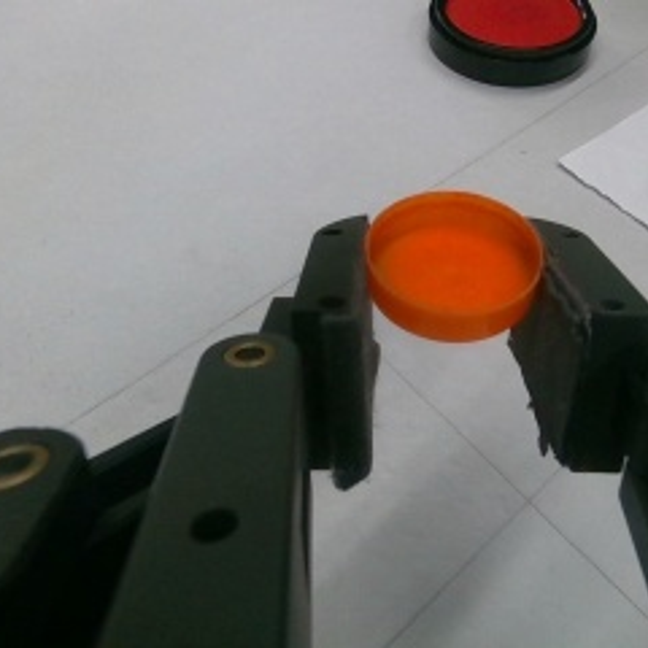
> Could a parallel gripper set to 2.4 in close around the round orange plastic cap at <454, 265>?
a: No
b: Yes
b
> I want to know how far the round orange plastic cap at <454, 265> is from the camera.
a: 6.4 in
b: 3.4 in
b
